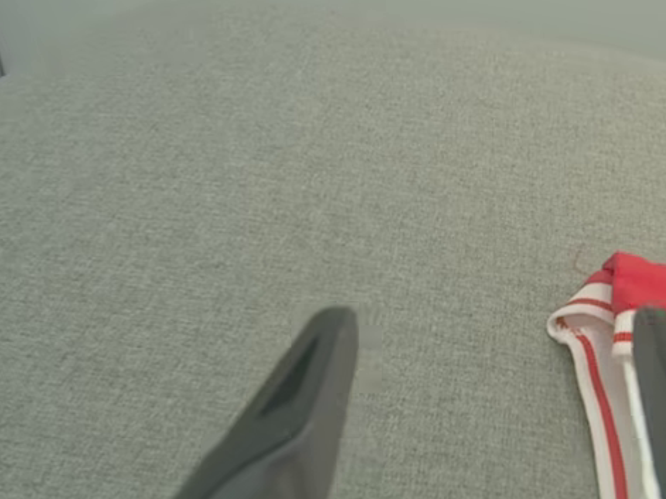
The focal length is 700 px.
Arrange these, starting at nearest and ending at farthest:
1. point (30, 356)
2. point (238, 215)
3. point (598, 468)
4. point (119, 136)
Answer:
point (598, 468) < point (30, 356) < point (238, 215) < point (119, 136)

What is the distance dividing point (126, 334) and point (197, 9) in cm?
30.1

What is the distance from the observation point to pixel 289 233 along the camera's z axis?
0.874ft

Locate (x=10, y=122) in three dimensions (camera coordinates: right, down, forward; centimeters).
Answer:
(-14.3, -5.7, 34.7)

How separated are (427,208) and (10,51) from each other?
79.9cm

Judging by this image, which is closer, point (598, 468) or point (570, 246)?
point (598, 468)

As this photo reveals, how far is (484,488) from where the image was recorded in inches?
7.24

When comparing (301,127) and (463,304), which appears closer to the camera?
(463,304)

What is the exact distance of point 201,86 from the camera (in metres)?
0.365

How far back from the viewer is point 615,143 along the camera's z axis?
1.042 ft

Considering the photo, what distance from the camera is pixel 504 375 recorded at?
8.30 inches

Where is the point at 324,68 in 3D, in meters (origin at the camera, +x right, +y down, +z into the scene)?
(-0.003, -0.096, 0.381)

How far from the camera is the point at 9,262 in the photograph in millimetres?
261

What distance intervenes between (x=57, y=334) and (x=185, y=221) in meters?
0.064

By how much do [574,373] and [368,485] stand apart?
0.249 feet

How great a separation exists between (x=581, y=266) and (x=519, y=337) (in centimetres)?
4.6

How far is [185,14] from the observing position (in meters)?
0.462

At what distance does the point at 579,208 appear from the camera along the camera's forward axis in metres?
0.275

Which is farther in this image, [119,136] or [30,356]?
[119,136]

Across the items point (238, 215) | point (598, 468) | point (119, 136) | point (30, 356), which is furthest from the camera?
point (119, 136)

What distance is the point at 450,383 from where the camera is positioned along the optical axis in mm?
210

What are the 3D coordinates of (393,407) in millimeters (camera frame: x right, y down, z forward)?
(18, 47, 204)

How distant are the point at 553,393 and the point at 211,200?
0.152 metres
